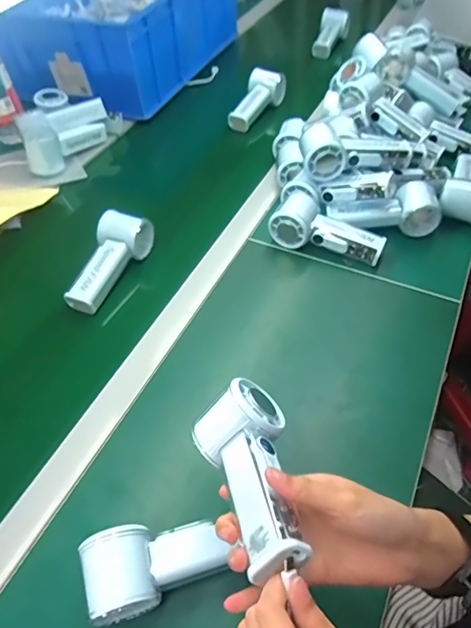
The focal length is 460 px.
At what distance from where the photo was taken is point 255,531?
279mm

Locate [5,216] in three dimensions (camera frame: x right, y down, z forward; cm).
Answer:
(-32.2, -13.4, 67.2)

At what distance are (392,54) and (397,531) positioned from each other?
801 millimetres

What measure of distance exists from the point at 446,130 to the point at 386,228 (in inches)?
10.80

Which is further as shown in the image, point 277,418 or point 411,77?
point 411,77

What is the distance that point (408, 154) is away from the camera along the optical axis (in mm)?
667

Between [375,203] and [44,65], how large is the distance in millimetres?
742

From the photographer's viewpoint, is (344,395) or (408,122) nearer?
(344,395)

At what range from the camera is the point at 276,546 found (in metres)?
0.264

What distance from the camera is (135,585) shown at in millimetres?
340

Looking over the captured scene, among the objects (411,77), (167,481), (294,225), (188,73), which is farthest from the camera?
(188,73)

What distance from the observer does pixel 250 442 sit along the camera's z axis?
33.2 cm

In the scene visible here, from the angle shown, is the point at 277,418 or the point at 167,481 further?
the point at 167,481

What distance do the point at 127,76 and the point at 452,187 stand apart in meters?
0.596

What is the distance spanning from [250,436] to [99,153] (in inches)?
28.33

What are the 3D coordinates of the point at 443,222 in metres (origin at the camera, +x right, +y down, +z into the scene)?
(0.305, -0.130, 0.670)

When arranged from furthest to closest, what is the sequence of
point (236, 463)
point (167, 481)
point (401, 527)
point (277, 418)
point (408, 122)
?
1. point (408, 122)
2. point (167, 481)
3. point (277, 418)
4. point (236, 463)
5. point (401, 527)

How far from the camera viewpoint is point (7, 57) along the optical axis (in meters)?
0.953

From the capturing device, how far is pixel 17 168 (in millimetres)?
822

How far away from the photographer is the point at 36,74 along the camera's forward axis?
3.196ft

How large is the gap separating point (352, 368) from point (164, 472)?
0.249 m

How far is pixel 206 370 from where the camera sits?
529mm

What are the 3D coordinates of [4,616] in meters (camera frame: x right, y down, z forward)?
(-0.181, 0.239, 0.356)
